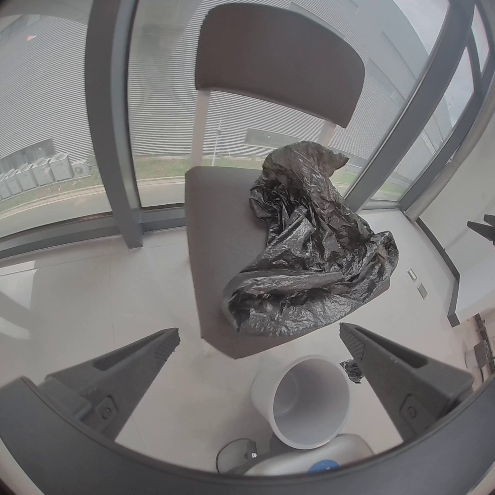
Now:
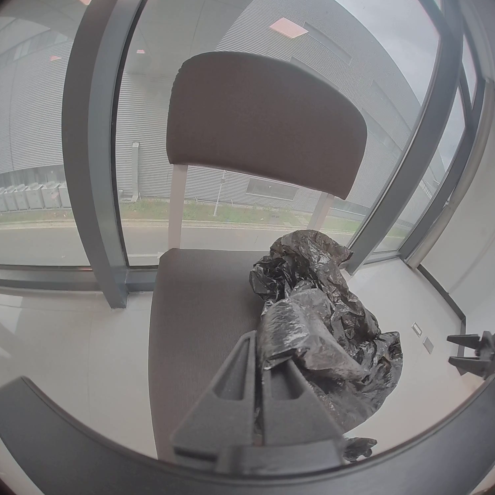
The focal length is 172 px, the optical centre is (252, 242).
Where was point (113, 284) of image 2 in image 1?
[131, 223]
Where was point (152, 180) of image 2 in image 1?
[164, 118]
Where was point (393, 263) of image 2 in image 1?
[392, 213]
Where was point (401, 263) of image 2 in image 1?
[400, 214]
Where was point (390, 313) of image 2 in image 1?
hidden
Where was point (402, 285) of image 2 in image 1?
[400, 234]
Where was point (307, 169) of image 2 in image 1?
[312, 97]
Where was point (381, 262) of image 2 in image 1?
[380, 210]
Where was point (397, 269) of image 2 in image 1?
[395, 218]
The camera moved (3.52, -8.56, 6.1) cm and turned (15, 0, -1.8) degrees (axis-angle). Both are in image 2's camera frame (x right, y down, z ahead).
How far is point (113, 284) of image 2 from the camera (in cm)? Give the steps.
Match in image 1: (131, 223)
Lens distortion: too large to triangulate
Estimated depth ≈ 46.5 cm
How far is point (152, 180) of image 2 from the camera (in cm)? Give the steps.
Match in image 1: (164, 118)
Lens distortion: too large to triangulate
Estimated depth ≈ 44.9 cm
